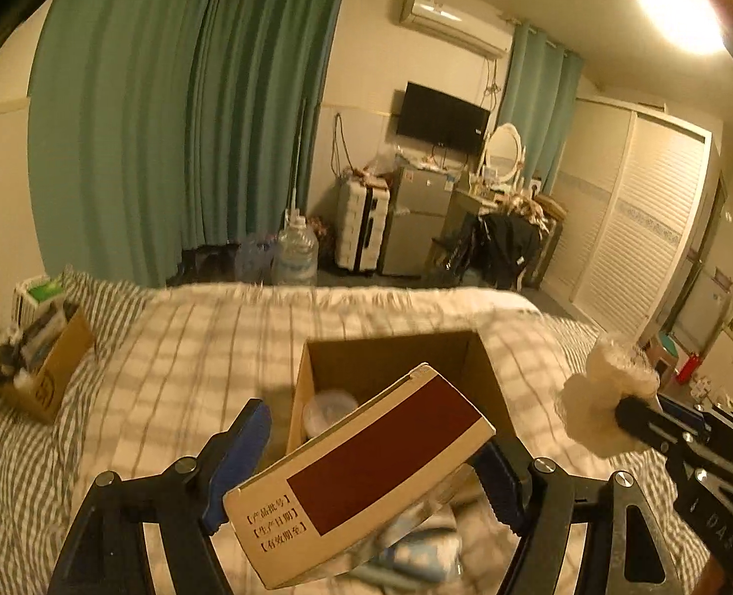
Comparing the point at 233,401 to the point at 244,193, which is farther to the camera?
the point at 244,193

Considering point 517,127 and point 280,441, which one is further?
point 517,127

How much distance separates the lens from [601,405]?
0.373ft

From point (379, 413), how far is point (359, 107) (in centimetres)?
230.7

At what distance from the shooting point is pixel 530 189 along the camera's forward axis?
2431 millimetres

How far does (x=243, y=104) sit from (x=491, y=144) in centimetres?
193.3

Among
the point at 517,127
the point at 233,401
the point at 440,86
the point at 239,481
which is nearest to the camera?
the point at 239,481

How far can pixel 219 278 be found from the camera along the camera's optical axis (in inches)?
70.74

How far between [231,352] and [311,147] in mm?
1966

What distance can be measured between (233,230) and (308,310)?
192.5 cm

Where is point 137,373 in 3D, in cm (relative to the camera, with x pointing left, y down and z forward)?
(31.9, 9.8, 32.8)

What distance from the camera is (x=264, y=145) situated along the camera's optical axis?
1.907 metres

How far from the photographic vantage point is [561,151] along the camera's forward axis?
7.540ft

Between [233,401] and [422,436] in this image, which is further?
[233,401]

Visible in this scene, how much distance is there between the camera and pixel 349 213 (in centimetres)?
188.9

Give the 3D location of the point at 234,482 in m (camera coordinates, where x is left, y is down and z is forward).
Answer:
(0.039, 0.053, 0.071)

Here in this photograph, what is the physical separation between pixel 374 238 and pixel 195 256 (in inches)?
50.59

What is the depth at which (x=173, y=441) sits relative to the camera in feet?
0.879

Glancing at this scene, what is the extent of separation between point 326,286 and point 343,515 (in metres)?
1.902

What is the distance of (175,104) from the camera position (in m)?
1.325

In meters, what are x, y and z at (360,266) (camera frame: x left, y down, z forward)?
(0.043, -0.213, 2.110)

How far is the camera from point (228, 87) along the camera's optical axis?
1.592 metres

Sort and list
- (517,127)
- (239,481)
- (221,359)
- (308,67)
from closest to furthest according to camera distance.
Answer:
(239,481) → (221,359) → (308,67) → (517,127)
